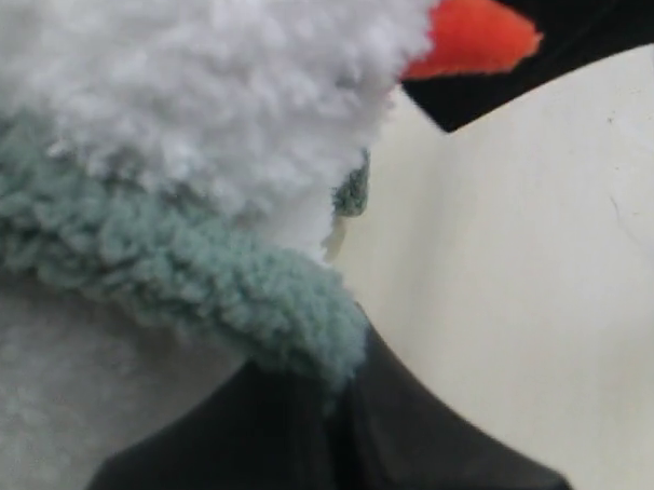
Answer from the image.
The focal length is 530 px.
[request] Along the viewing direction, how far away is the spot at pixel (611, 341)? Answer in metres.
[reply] Its depth is about 0.307 metres.
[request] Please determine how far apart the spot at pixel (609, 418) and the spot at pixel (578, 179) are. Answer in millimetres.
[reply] I'd say 167 millimetres.
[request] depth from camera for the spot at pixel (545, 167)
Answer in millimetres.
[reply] 361 millimetres, roughly.
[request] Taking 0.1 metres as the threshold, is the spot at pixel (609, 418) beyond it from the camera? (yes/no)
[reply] Yes
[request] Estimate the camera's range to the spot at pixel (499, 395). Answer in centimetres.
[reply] 25.2 centimetres.
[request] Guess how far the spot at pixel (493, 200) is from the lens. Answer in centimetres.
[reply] Roughly 32.0 centimetres from the viewpoint.
